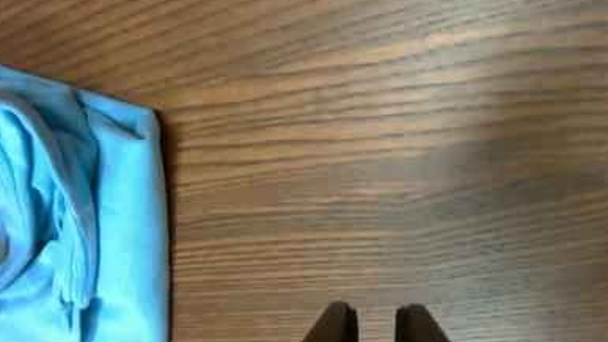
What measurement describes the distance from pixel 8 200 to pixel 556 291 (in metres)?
0.30

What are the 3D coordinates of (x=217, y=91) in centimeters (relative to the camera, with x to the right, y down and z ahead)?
(-4.4, -4.2, 27.4)

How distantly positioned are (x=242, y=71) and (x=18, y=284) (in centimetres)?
19.5

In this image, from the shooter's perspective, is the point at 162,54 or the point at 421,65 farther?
the point at 162,54

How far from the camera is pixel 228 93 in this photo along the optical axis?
0.893 ft

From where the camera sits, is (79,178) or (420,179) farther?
(79,178)

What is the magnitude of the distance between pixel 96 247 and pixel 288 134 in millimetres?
130

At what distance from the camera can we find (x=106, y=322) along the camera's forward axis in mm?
329

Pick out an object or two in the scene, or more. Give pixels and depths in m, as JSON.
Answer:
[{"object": "T-shirt", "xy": [18, 240], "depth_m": 0.318}]

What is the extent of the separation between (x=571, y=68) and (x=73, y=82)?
265 mm

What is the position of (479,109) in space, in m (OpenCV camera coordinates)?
(0.082, -0.029, 0.227)

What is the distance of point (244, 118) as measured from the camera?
27.3cm

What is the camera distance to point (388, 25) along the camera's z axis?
23.4cm

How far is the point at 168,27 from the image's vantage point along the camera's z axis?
27.6 centimetres

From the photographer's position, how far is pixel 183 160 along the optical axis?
29.2 cm

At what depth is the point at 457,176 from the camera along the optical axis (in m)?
0.24

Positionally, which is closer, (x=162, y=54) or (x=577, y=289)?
(x=577, y=289)

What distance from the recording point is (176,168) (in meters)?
0.29
